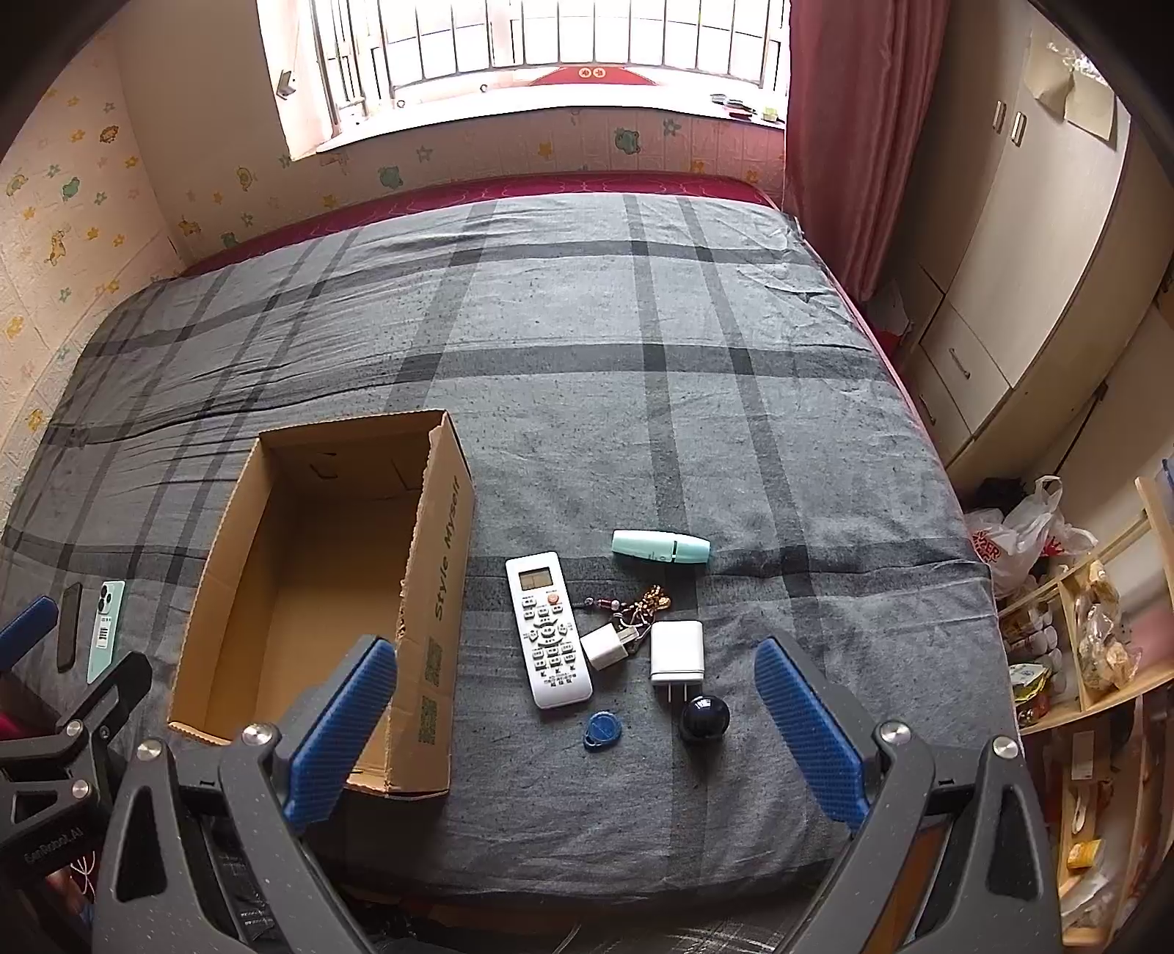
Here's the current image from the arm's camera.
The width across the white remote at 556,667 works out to 4.6 cm.
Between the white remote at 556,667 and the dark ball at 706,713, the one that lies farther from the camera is the white remote.
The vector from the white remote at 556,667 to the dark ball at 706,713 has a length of 12.3 cm.
